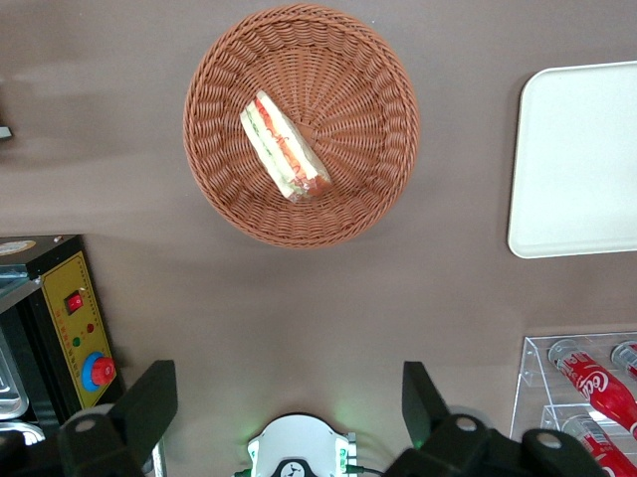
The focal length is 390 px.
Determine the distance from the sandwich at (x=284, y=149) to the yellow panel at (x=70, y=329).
Estimated: 40.2 cm.
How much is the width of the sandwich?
Close to 5.8 cm.
